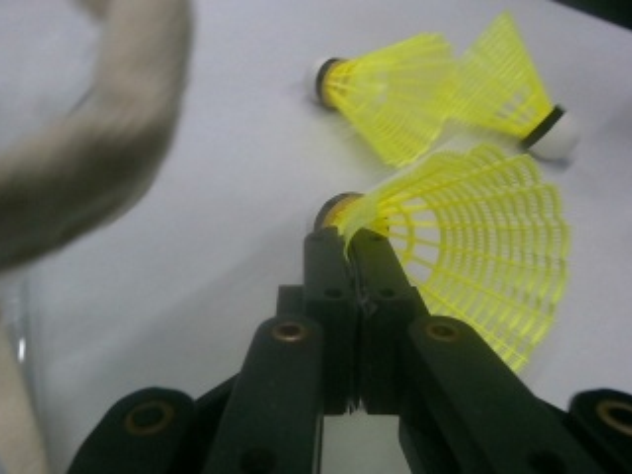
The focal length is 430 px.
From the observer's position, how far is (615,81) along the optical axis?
33.5 centimetres

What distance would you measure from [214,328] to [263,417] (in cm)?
10.4

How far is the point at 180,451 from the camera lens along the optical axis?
5.2cm

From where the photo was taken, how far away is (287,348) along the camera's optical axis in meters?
0.07

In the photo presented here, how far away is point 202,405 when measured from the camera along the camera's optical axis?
6.3 centimetres

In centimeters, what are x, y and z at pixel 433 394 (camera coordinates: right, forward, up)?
(1.7, 6.2, -2.3)

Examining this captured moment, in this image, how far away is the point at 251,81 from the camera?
0.27 meters

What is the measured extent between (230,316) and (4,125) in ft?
0.53

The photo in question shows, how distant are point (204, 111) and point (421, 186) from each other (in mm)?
138

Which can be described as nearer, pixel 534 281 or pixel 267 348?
pixel 267 348

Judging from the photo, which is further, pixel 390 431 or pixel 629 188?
pixel 629 188

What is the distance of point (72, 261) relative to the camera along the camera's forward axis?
163 millimetres

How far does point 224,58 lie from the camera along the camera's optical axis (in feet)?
0.93

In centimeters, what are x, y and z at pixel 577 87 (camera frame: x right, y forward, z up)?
(19.2, 32.0, 11.0)

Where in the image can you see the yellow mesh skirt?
(474, 245)

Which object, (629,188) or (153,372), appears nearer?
(153,372)

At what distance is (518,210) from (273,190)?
4.17 inches

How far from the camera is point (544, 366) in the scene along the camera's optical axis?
0.531ft
